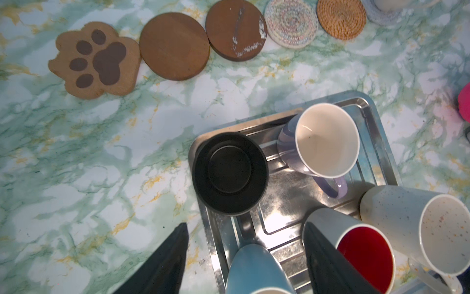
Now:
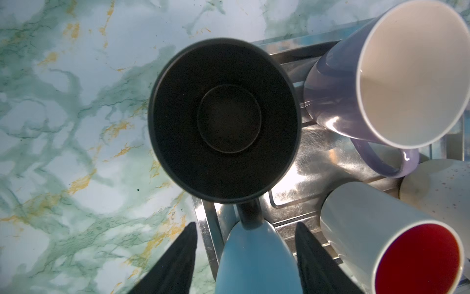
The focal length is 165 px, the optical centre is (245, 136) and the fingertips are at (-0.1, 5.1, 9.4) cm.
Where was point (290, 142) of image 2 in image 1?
[264, 179]
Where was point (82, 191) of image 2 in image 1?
[122, 232]
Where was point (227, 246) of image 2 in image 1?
[231, 270]
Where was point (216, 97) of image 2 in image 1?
[219, 155]
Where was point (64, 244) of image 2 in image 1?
[101, 280]
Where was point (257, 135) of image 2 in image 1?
[248, 179]
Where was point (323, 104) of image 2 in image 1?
[288, 154]
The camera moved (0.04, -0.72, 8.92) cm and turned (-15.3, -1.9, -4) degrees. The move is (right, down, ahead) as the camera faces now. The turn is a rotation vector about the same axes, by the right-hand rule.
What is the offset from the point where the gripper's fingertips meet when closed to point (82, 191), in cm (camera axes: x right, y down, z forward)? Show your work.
Same point in image 1: (122, 232)
Lens distortion: small
With the camera's turn undone = (122, 232) rotated by (15.3, 1.9, 4) degrees = (138, 171)
Disparity in x = 138 - 82 = 56 px
Pixels from centre = 138 - 245 = -107 px
Depth = (focal length * move right - pixels from centre * move ahead) / disparity = (165 * 0.04 - (-107) * 8.92) / 56 = (6.6 - (-954.44)) / 56 = 961.04 / 56 = 17.2 cm
Right of the camera: about -17.1 cm
Down from the camera: about 5.4 cm
From the fingertips = (right, down, depth) - fingertips = (-17.1, 5.4, 17.2) - (-0.1, 5.1, 9.4) = (-17.0, 0.3, 7.8) cm
Is that point where the fingertips would close? no
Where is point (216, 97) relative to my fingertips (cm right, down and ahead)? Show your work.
Same point in image 1: (219, 155)
Lens distortion: small, but non-square pixels can throw off triangulation
Estimated depth: about 16.8 cm
Right of the camera: about -2.9 cm
Down from the camera: about -3.7 cm
From the fingertips = (right, down, depth) - fingertips = (-2.9, -3.7, 16.8) - (-0.1, 5.1, 9.4) = (-2.8, -8.8, 7.4) cm
Is that point where the fingertips would close? no
